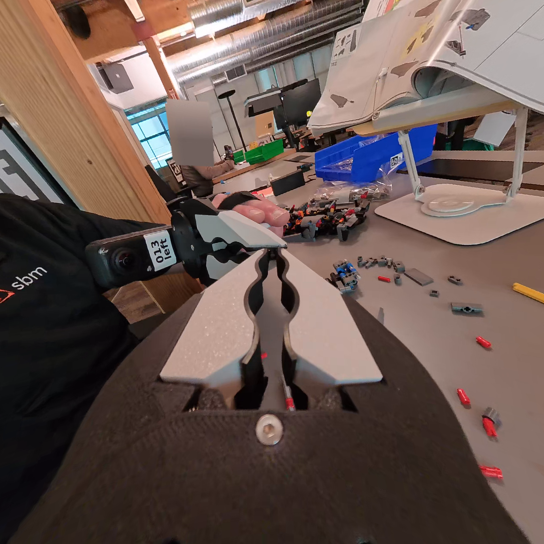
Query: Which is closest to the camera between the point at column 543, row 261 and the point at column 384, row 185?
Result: The nearer one is the point at column 543, row 261.
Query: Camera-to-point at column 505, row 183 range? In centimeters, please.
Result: Looks like 42.5 cm.
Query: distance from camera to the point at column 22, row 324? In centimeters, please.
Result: The point at column 22, row 324 sits about 26.8 cm away.
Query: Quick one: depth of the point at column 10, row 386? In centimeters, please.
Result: Somewhere near 23.9 cm.
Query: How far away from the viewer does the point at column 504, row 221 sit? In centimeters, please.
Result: Maybe 32.6 cm.
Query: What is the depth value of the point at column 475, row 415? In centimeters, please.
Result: Approximately 16.5 cm.
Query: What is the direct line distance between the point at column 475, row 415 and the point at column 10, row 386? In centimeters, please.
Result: They're about 42.8 cm apart.
